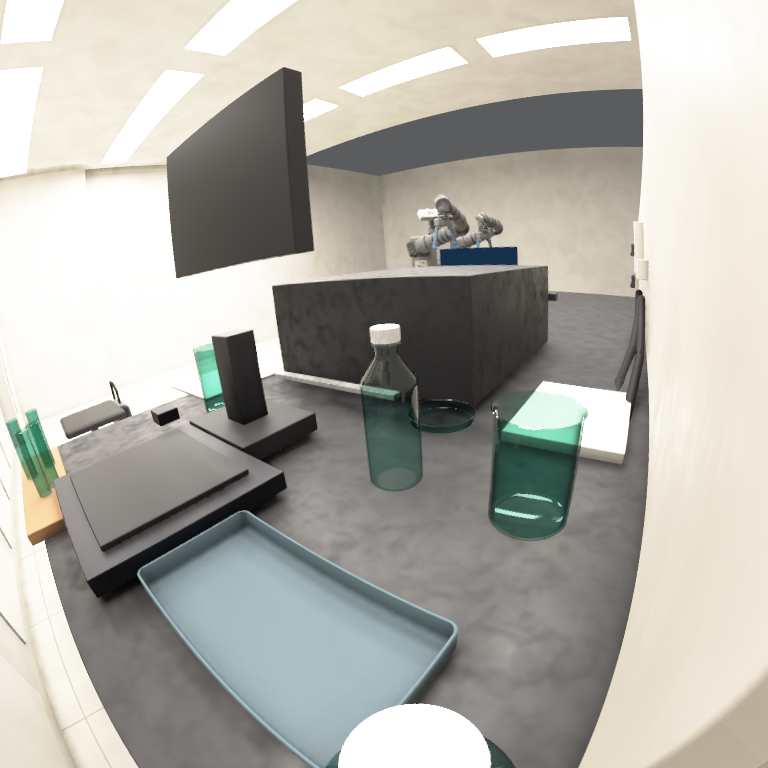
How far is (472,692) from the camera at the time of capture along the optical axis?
0.192 meters

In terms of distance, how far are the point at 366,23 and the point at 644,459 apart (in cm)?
315.0

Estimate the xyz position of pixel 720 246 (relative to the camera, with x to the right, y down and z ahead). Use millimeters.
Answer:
(132, -54, 101)

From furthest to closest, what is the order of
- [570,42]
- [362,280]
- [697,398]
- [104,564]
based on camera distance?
[570,42]
[362,280]
[104,564]
[697,398]

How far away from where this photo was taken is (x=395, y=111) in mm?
3798

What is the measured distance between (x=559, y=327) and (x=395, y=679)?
4.253 ft

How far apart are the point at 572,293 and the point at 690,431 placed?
2536 mm

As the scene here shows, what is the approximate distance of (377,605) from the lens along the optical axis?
0.273 metres

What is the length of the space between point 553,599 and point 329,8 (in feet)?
10.171

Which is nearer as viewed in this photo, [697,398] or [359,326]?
[697,398]

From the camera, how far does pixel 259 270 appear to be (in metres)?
5.983

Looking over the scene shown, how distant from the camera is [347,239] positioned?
7539 mm

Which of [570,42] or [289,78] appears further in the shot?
[570,42]

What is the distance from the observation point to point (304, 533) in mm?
374

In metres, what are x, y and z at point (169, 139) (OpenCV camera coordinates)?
(-2.583, -2.945, 3.412)

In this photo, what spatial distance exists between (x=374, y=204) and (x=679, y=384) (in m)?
8.851

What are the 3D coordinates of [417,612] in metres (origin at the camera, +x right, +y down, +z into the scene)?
(0.025, 0.169, 0.246)

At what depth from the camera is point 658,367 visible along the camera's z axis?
0.369 meters

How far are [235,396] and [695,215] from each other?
1.880 ft

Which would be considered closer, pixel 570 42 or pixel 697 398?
pixel 697 398

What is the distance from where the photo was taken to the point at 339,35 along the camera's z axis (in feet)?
6.684

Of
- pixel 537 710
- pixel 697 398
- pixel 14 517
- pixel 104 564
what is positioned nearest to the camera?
pixel 697 398

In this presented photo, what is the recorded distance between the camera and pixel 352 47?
88.38 inches
